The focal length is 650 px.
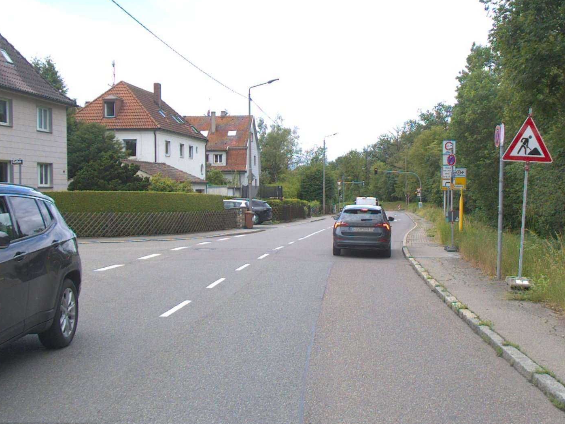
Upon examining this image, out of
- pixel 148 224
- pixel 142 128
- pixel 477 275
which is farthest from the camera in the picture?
pixel 142 128

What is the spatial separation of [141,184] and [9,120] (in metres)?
7.04

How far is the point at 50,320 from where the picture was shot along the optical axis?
6.61 m

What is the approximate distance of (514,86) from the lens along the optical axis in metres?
16.6

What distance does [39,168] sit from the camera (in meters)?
35.0

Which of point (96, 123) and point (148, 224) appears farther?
point (96, 123)

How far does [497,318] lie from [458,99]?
3926cm

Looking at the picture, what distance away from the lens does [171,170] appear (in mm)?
46243

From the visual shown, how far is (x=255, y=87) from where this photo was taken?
3791 cm

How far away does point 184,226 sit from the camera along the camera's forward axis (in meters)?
29.8

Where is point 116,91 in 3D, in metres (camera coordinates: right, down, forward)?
(-13.80, -9.56, 55.13)

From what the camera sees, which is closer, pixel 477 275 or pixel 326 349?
pixel 326 349

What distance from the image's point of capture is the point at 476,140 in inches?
1857

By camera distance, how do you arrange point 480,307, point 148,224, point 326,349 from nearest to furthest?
point 326,349 → point 480,307 → point 148,224

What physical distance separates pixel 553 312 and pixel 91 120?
4924 cm

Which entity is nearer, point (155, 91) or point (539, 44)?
point (539, 44)

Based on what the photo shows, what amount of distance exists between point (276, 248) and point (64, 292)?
14.6 metres

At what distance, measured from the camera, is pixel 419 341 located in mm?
7513

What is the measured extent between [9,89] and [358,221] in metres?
20.4

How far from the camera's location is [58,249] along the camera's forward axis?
262 inches

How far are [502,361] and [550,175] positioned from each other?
66.1 ft

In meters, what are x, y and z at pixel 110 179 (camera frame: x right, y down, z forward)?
(-8.91, -1.63, 34.48)

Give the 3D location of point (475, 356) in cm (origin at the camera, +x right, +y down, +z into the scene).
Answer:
(200, 143, 668)
